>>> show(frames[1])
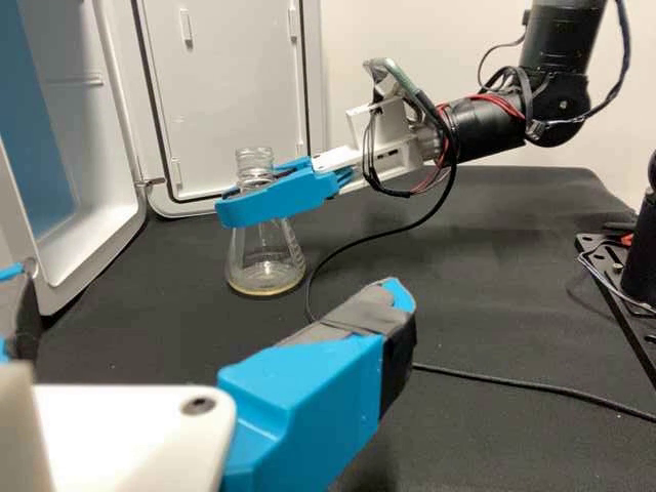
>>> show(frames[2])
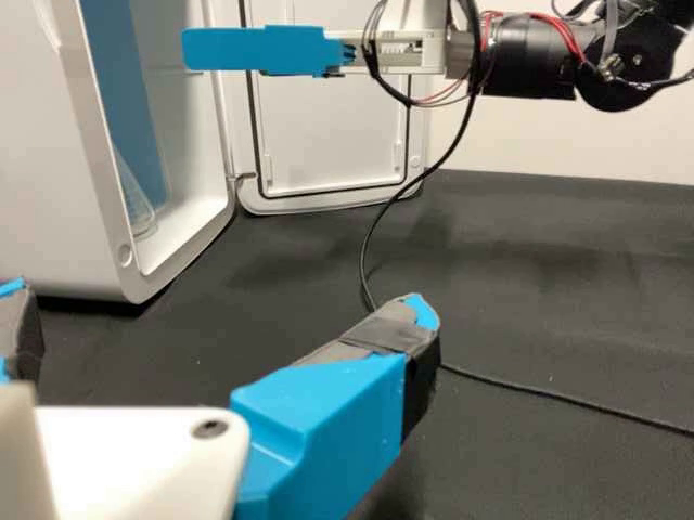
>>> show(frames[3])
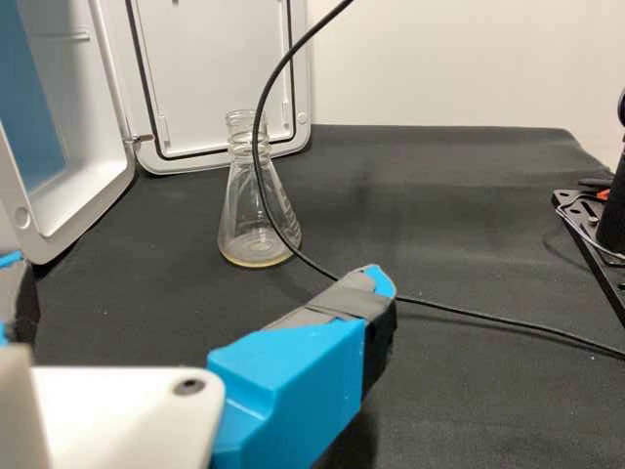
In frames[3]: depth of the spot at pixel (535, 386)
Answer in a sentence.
It's about 27.1 cm away.

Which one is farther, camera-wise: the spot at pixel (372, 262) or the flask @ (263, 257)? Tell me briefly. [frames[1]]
the spot at pixel (372, 262)

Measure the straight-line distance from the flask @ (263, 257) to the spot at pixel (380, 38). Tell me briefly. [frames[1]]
Looks like 50.0 cm.

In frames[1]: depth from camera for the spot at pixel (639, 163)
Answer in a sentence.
I'd say 76.1 cm.

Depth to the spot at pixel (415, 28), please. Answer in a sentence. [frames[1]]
That's 72.4 cm.

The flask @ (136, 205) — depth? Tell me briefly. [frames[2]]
Depth: 55.1 cm.

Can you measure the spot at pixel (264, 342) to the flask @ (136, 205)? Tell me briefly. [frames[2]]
Close to 27.3 cm.

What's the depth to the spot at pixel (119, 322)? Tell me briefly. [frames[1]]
40.6 cm from the camera.

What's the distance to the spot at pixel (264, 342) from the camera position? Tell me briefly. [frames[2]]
Depth: 38.0 cm.

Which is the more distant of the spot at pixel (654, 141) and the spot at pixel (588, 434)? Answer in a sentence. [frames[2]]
My answer is the spot at pixel (654, 141).

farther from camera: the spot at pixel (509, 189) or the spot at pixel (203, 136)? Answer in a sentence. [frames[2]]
The spot at pixel (509, 189) is the farther one.

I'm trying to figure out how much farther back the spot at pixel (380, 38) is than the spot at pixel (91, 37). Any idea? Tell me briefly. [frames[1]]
Estimated 21.5 cm.

